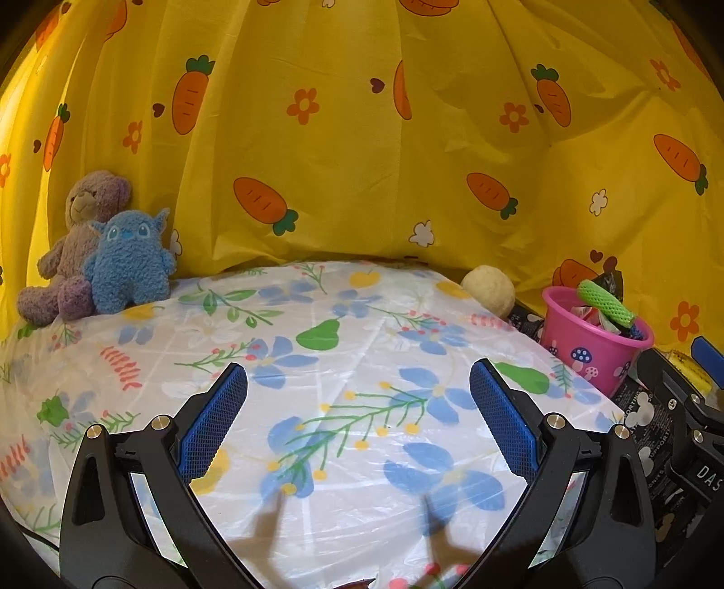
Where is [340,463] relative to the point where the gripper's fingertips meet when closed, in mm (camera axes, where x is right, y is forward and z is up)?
(-15, 67, -111)

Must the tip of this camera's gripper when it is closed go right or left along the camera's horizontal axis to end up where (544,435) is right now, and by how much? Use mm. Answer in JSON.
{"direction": "right", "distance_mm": 56}

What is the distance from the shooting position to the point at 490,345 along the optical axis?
0.376 m

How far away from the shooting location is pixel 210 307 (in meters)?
0.421

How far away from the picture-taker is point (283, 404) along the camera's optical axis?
0.257 metres

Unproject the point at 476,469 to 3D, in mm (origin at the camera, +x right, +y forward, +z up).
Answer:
(103, 188, -158)

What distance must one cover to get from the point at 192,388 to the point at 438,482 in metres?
0.266

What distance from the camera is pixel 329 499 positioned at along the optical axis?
163 millimetres

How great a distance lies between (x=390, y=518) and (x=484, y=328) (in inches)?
13.66

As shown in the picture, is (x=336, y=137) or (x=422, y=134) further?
(x=422, y=134)

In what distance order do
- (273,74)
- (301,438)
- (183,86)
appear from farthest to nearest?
(273,74), (183,86), (301,438)

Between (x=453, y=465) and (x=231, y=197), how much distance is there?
1.901ft

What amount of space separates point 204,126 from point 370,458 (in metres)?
0.542

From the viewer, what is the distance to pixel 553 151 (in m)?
0.543

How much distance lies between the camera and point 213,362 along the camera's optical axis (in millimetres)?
302

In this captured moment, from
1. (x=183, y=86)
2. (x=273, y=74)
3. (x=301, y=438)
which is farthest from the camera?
(x=273, y=74)

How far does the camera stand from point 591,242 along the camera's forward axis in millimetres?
472

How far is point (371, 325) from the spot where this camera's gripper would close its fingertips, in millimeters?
289

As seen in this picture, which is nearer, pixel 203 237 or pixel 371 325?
pixel 371 325

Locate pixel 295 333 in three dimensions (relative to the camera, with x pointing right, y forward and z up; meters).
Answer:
(-0.090, 0.384, -0.064)

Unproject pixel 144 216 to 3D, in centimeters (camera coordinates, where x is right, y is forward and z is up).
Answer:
(-41.9, 40.8, 14.1)

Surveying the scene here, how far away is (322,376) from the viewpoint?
304mm

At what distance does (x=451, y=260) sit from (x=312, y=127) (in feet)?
1.440

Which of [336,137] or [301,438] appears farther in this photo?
[336,137]

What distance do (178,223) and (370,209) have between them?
1.280 ft

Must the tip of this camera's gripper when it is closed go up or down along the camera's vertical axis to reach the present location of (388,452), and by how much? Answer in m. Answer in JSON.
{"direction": "down", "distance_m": 0.109}

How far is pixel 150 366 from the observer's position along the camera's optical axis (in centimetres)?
27.0
